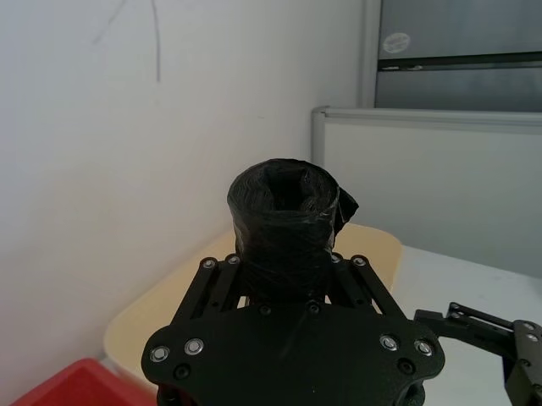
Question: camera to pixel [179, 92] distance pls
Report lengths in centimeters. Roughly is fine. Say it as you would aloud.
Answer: Forty-one centimetres

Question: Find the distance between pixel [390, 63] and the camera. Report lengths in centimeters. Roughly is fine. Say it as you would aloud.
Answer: Ninety centimetres

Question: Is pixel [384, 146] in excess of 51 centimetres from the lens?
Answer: Yep

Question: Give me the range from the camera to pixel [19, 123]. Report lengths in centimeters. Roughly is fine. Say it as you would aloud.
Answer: Twenty-eight centimetres

